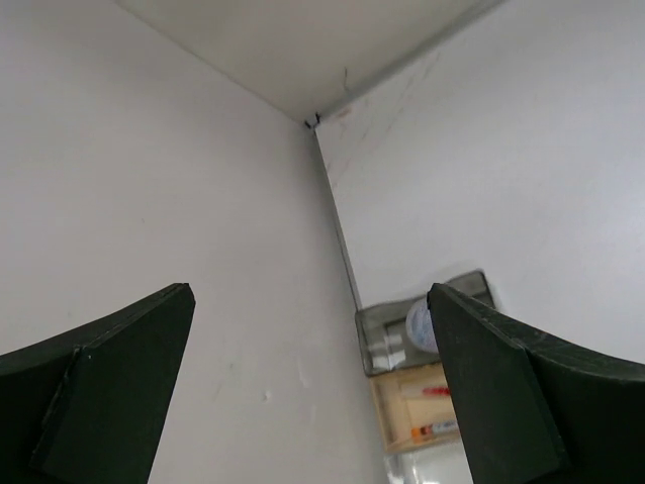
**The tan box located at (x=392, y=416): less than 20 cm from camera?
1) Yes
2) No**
2

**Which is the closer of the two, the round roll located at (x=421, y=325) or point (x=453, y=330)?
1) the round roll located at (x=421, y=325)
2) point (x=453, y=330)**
2

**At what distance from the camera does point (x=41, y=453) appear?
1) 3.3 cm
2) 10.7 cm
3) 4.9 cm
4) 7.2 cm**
4

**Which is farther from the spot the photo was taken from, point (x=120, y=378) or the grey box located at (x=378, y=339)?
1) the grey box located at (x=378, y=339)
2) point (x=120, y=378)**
1

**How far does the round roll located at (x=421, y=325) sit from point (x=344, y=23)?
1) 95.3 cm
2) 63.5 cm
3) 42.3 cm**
3

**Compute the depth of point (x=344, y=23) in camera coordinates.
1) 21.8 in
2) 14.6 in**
1

